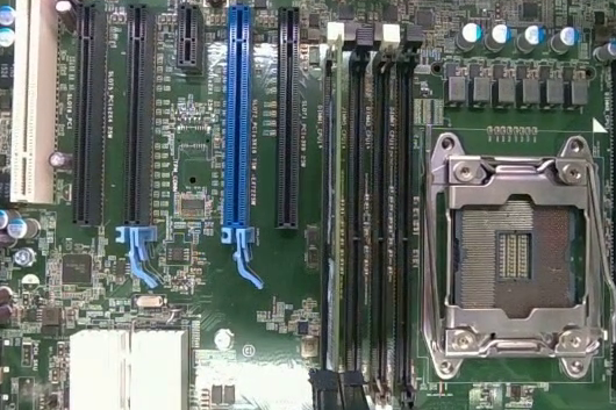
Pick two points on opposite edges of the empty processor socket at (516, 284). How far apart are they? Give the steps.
Actual span ≈ 8.2 cm
Endpoints: (516, 157), (516, 355)
Span in the image = 355 − 157 = 198 px
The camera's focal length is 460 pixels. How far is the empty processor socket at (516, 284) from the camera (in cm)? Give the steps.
Distance = focal length × actual span ÷ span in the image = 460 × 8.2 ÷ 198 = 19.1 cm
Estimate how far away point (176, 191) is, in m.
0.19
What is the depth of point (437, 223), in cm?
19.0
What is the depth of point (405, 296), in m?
0.19
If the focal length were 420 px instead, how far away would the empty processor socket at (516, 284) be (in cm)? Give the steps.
Distance = focal length × actual span ÷ span in the image = 420 × 8.2 ÷ 198 = 17.4 cm
